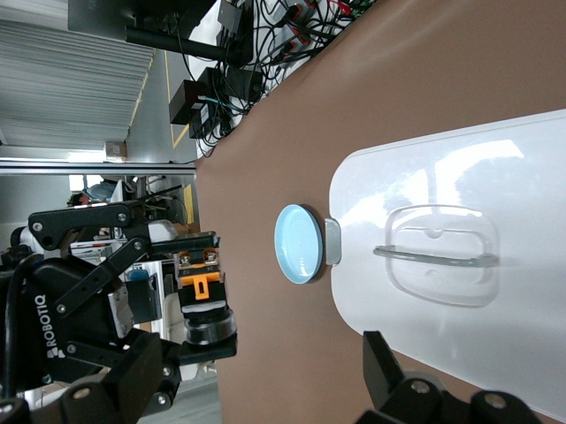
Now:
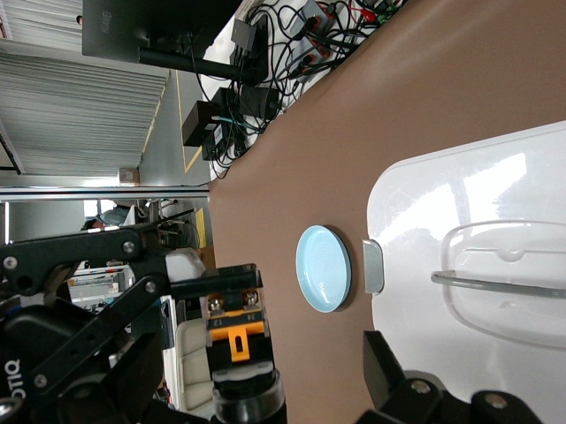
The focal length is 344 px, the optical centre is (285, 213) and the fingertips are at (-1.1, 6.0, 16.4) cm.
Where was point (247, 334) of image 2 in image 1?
[207, 281]
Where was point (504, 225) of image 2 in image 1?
[431, 209]
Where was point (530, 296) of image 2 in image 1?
[446, 265]
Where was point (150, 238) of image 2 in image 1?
[137, 211]
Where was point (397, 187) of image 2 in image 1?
[354, 173]
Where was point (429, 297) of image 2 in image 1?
[375, 267]
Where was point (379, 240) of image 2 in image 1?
[339, 219]
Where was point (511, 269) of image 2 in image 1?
[434, 244]
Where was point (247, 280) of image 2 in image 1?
[206, 241]
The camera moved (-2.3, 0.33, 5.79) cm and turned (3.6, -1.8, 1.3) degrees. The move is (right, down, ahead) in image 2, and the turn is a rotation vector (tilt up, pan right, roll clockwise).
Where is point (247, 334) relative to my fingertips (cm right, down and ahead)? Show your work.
Same point in image 1: (207, 281)
Lens distortion: small
Without the rotation = (207, 281) rotated by (-3.6, 1.8, -1.3) degrees = (219, 305)
Disparity in y = 305 − 334 = -29 px
Pixels from centre = 305 − 213 = 92 px
Depth = (focal length × move down − pixels from centre × move ahead) / disparity = (344 × 0.33 − 92 × 5.79) / (-29) = (113.52 − 532.68) / (-29) = -419.16 / (-29) = 14.5 cm
Right of the camera = (x − centre x) × depth / focal length = (247 − 285) × 14.5 / 344 = -1.6 cm
Down from the camera = (y − centre y) × depth / focal length = (334 − 213) × 14.5 / 344 = 5.1 cm
Offset = (right, down, depth) − fingertips = (-1.6, 5.1, 14.5) − (-1.1, 6.0, 16.4) = (-0.5, -0.9, -1.9) cm
Would the fingertips close on that exact spot? maybe
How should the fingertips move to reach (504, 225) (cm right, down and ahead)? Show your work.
Same point in image 1: (431, 209)
Lens distortion: small
Without the rotation = (431, 209) rotated by (-3.6, 1.8, -1.3) degrees = (444, 227)
Disparity in x = 444 − 504 = -60 px
Pixels from centre = 444 − 285 = 159 px
Depth = (focal length × move right − pixels from centre × move ahead) / disparity = (344 × (-2.3) − 159 × 5.79) / (-60) = (-791.2 − 920.61) / (-60) = -1711.81 / (-60) = 28.5 cm
Right of the camera ≈ 18.4 cm
Down from the camera ≈ 1.0 cm
Offset = (right, down, depth) − fingertips = (18.4, 1.0, 28.5) − (-1.1, 6.0, 16.4) = (19.5, -5.0, 12.1) cm
Would the fingertips close on that exact spot? no
